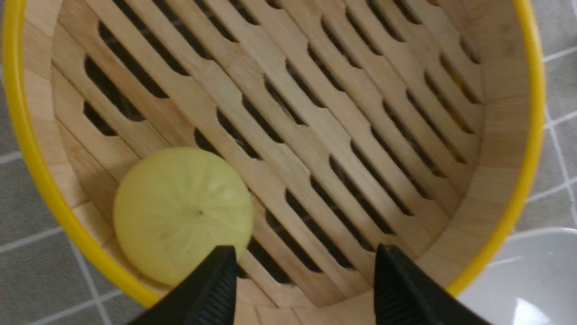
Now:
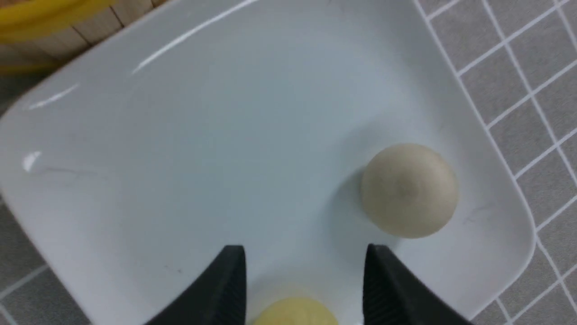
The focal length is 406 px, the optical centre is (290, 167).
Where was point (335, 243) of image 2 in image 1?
out of view
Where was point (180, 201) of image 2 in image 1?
out of view
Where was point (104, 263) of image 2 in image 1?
out of view
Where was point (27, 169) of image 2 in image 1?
out of view
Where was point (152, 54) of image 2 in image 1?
hidden
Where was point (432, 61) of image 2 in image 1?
out of view
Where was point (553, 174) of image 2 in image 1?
out of view
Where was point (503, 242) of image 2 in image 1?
out of view
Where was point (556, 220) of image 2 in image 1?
out of view
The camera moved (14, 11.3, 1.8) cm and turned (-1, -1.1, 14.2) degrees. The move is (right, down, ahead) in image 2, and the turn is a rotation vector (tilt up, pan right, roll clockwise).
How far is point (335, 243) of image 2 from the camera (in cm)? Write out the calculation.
Same point in image 1: out of view, so can't triangulate
Depth ≈ 24.3 cm
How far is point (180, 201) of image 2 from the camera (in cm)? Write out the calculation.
Same point in image 1: out of view, so can't triangulate
Depth ≈ 22.3 cm
